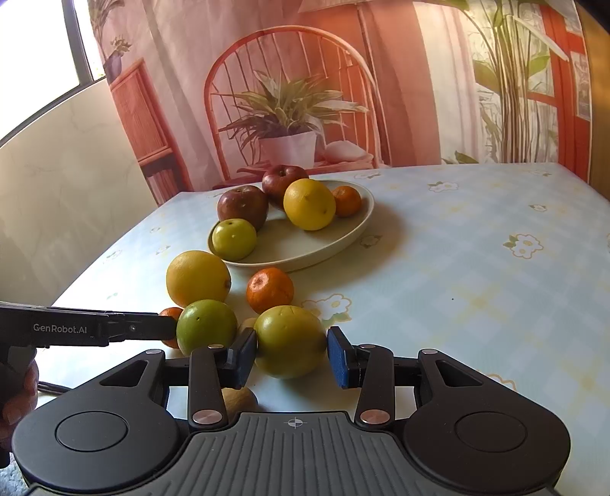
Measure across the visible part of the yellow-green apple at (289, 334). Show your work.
Actual span ~ 3.6 cm
Edges: (288, 305), (291, 378)
Span in the image = sqrt((291 - 288)**2 + (378 - 305)**2) = 73 px
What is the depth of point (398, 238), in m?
0.284
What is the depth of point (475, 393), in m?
0.059
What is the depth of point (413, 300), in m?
0.211
